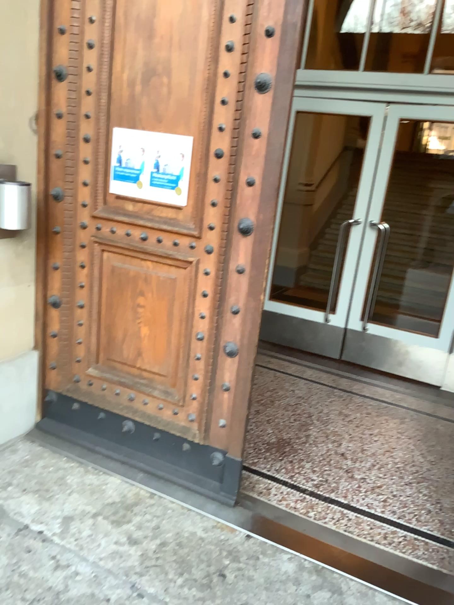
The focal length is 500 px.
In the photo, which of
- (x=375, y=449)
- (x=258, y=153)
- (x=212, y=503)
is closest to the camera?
(x=258, y=153)

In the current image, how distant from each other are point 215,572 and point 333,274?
294cm

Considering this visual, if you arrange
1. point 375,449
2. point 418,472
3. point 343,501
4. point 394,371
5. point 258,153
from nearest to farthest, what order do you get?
point 258,153 < point 343,501 < point 418,472 < point 375,449 < point 394,371

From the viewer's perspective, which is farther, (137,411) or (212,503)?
(137,411)

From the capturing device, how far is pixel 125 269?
252cm

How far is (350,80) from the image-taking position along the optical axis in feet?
13.2

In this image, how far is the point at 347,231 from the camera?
169 inches

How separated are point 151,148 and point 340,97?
2.36 metres

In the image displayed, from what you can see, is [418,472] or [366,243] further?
[366,243]

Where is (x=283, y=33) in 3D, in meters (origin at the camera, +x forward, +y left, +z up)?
(1.94, -0.22, 1.01)

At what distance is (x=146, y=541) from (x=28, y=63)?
2.20 m

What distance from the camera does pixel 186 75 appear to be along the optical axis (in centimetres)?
218

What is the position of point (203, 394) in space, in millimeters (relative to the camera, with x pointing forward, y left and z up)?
(2400, 108, -471)

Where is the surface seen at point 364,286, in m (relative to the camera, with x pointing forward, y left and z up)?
(4.29, -1.18, 0.08)

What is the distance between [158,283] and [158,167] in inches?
21.5

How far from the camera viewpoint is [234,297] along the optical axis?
2258mm

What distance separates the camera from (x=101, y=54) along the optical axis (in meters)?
2.32

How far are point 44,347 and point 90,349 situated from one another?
0.25 meters

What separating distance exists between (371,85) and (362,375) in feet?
7.72

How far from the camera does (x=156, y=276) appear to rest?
2441 millimetres

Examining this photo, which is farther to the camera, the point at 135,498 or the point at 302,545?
the point at 135,498

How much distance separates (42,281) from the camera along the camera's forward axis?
2631 mm

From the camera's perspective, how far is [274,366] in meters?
4.24
